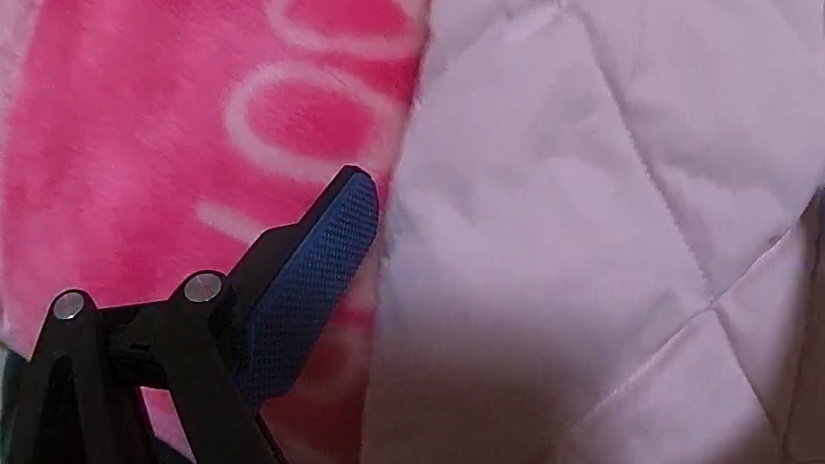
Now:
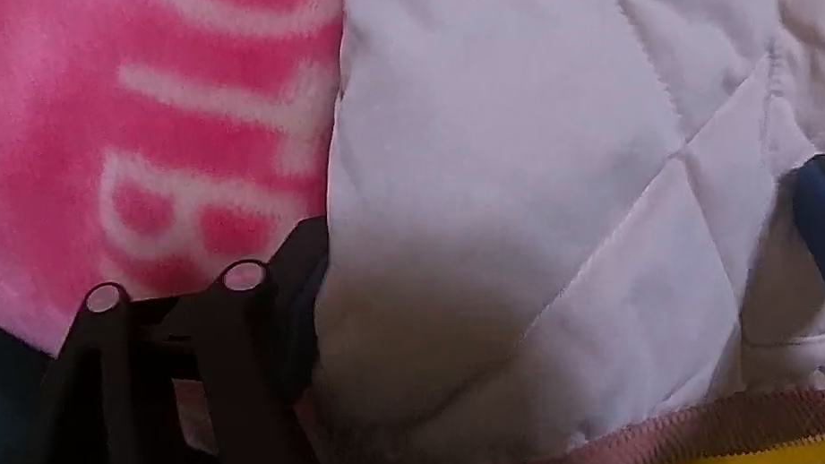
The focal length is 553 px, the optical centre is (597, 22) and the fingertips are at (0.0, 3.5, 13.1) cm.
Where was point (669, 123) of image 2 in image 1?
[694, 288]
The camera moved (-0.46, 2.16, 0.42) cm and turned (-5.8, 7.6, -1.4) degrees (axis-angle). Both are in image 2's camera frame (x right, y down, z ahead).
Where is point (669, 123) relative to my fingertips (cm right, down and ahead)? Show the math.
Same point in image 1: (694, 288)
Lens distortion: too large to triangulate
Estimated depth ≈ 9.4 cm
Right of the camera = (x - centre x) · depth / focal length = (669 - 597) · 9.4 / 553 = 1.2 cm
Down from the camera = (y - centre y) · depth / focal length = (123 - 22) · 9.4 / 553 = 1.7 cm
Offset = (right, down, depth) - fingertips = (1.2, 1.7, 9.4) - (0.0, 3.5, 13.1) = (1.2, -1.8, -3.7) cm
If I closed now, would that point be between the fingertips? no
